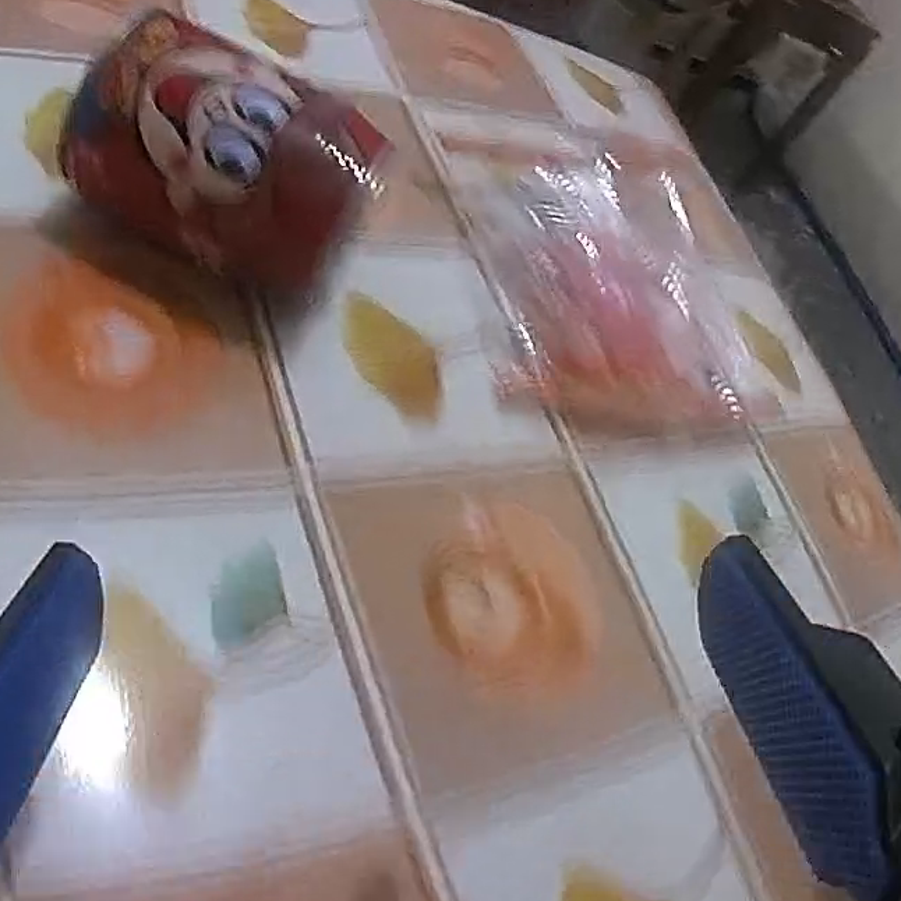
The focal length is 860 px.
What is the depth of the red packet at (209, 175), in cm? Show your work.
Real span ≈ 6.0 cm
Edge pixels: (173, 246), (268, 62)
Span in the image = √((268 - 173)² + (246 - 62)²) = 207 px
Distance from the camera = focal length · real span / span in the image = 860 · 6.0 / 207 = 24.9 cm
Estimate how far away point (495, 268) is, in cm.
33.2
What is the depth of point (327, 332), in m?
0.275
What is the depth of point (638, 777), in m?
0.215
